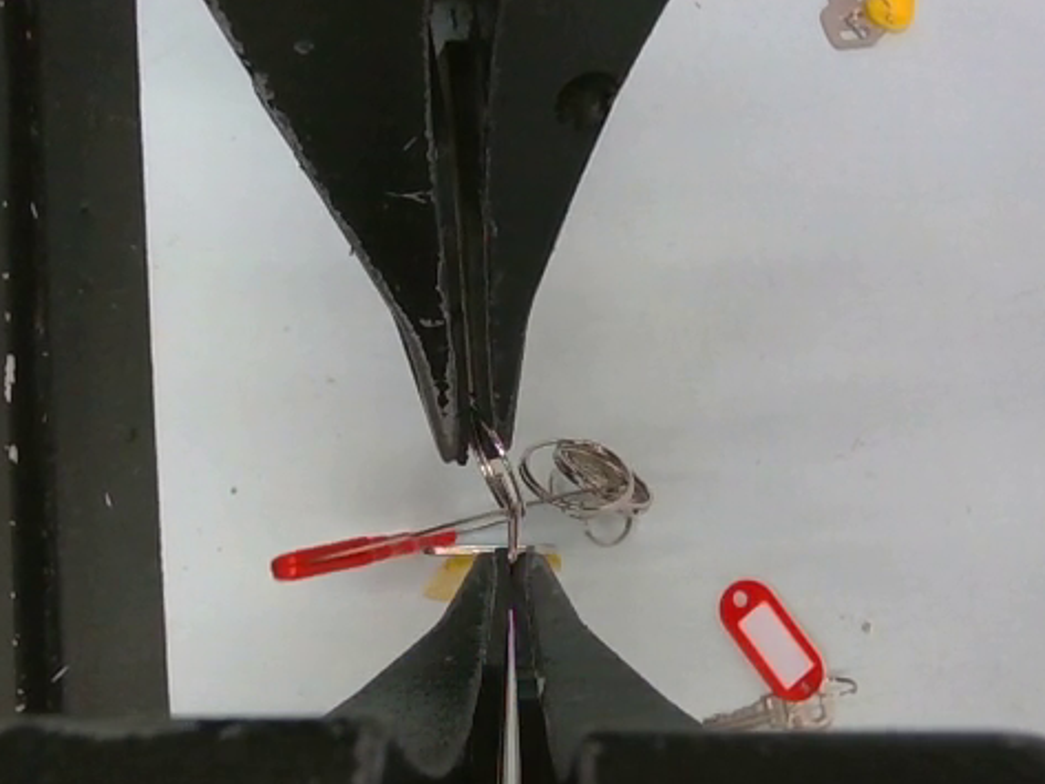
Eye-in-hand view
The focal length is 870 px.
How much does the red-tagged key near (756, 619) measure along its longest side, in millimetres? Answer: Best guess, 48 millimetres.
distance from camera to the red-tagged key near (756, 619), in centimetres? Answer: The depth is 31 centimetres.
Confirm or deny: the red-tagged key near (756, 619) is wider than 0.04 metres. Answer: Nope.
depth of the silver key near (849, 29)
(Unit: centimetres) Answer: Approximately 36 centimetres.
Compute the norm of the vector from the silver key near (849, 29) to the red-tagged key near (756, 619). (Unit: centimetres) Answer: ~25 centimetres
